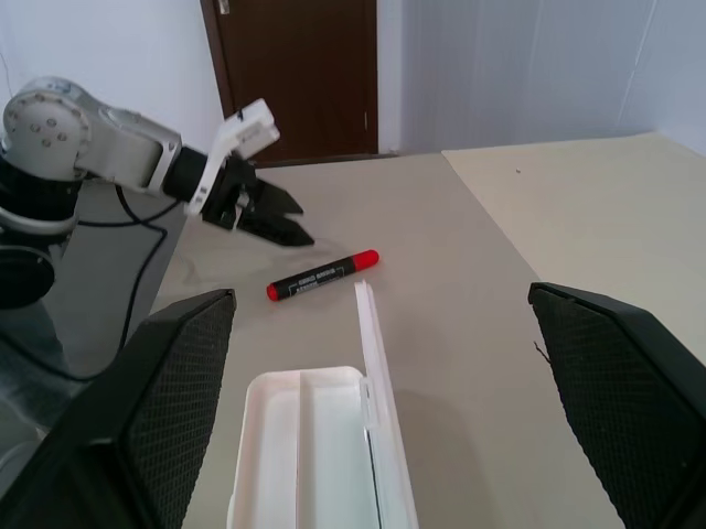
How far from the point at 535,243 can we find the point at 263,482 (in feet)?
1.159

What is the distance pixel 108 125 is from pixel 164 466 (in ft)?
1.076

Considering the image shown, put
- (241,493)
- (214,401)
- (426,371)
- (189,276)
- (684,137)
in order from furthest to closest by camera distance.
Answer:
(684,137) → (189,276) → (426,371) → (241,493) → (214,401)

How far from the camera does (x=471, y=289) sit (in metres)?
0.402

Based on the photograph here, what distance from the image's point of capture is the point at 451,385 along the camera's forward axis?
0.312 meters

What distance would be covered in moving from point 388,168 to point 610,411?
1.953 ft

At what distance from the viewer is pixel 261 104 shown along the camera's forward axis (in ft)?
1.187

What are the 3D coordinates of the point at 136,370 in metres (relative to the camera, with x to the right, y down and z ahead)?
(-0.030, 0.015, 0.062)

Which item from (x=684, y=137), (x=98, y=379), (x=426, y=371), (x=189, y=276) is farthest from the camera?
(x=684, y=137)

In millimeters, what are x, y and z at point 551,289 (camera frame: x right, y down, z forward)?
(45, 6, 95)

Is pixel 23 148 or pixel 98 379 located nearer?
pixel 98 379

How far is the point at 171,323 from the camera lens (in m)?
0.073

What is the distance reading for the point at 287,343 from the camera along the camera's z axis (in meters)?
0.356

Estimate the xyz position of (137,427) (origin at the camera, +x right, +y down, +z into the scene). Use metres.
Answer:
(-0.027, 0.021, 0.056)

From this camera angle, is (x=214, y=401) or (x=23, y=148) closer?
(x=214, y=401)

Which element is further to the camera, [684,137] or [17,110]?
[684,137]

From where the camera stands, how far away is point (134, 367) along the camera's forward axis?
0.063m

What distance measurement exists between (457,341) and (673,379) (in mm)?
294

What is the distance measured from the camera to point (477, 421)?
0.939ft

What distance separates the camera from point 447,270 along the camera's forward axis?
42.8cm

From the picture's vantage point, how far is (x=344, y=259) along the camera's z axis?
418mm

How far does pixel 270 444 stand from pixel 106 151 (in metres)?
0.249
